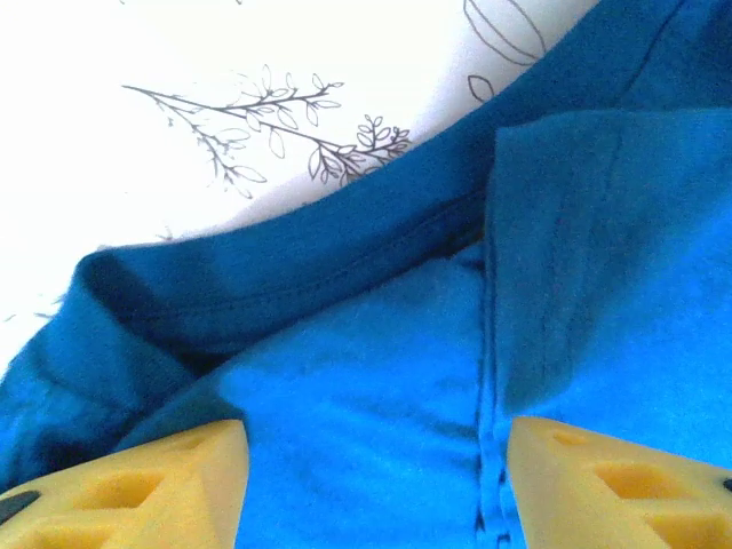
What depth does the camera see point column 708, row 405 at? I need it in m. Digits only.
0.115
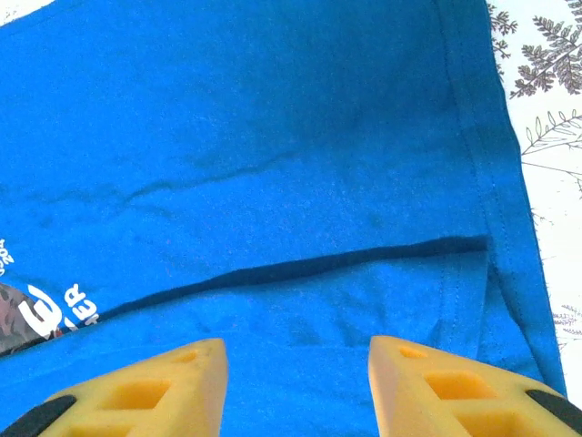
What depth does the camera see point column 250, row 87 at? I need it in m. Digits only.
0.185
